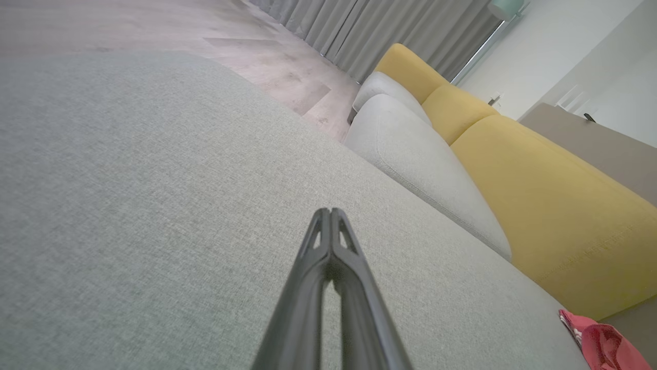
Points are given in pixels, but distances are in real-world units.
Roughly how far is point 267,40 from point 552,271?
8.068 feet

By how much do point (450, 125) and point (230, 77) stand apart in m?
1.680

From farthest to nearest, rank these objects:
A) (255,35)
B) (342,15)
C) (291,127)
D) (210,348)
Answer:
(342,15)
(255,35)
(291,127)
(210,348)

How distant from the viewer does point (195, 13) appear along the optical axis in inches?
63.84

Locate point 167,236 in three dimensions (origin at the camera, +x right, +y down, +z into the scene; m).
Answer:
(-0.102, 0.026, 0.158)

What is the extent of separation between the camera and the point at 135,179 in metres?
0.172

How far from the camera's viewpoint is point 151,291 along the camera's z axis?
5.32 inches

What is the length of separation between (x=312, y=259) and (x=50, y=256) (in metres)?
0.144

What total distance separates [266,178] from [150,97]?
0.461ft

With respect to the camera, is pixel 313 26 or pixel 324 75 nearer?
pixel 324 75

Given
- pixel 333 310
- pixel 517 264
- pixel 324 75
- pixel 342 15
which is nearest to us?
pixel 333 310

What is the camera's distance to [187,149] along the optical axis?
8.48 inches

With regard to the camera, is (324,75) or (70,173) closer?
(70,173)

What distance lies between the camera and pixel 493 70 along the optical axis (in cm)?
234.6

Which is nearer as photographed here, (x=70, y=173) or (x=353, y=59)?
(x=70, y=173)

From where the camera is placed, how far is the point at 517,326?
311 millimetres

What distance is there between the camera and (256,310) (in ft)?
0.518

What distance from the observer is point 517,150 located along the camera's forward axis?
3.466ft

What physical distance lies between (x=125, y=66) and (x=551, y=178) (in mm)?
1140

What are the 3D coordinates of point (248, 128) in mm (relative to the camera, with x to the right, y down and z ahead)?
(-93, -79, 292)

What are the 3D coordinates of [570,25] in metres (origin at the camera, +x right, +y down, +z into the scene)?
(1.735, -1.222, 1.674)

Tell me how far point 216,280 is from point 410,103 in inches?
78.27

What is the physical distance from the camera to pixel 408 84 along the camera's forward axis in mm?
2529
